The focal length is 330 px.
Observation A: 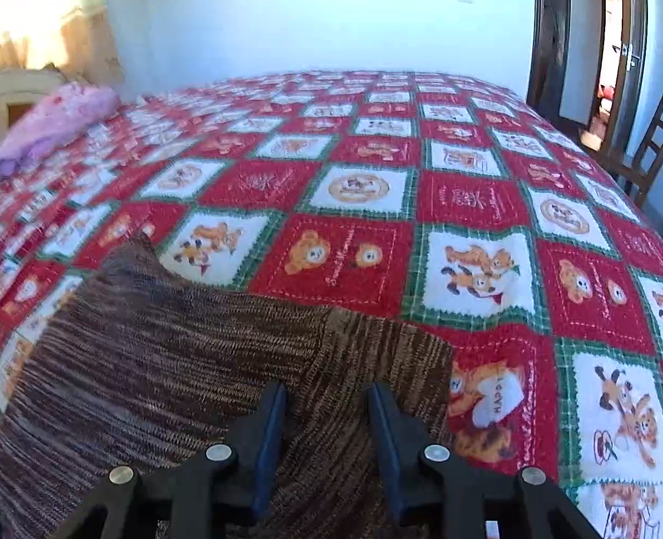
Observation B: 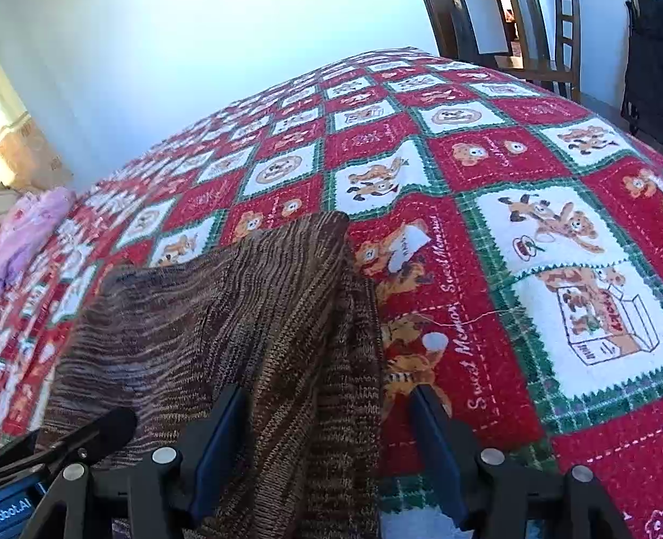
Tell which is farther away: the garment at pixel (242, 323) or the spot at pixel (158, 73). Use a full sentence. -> Seen from the camera, of the garment at pixel (242, 323) and the spot at pixel (158, 73) the further one is the spot at pixel (158, 73).
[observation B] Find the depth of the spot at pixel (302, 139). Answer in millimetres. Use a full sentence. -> The distance between the lens and the spot at pixel (302, 139) is 376 millimetres.
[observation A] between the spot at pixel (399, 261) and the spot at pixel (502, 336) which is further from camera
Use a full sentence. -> Of the pair the spot at pixel (399, 261) and the spot at pixel (502, 336), the one farther out is the spot at pixel (399, 261).
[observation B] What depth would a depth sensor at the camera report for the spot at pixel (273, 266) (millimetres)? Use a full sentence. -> From the lens, the spot at pixel (273, 266) is about 149 millimetres away.
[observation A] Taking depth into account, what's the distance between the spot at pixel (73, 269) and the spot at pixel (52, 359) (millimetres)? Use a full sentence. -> As the crow flies, the spot at pixel (73, 269) to the spot at pixel (52, 359) is 132 millimetres.
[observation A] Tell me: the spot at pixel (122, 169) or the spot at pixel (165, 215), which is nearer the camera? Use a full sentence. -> Comparing the spot at pixel (122, 169) and the spot at pixel (165, 215), the smaller distance from the camera belongs to the spot at pixel (165, 215).
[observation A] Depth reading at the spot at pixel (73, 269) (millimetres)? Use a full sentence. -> The depth of the spot at pixel (73, 269) is 229 millimetres.
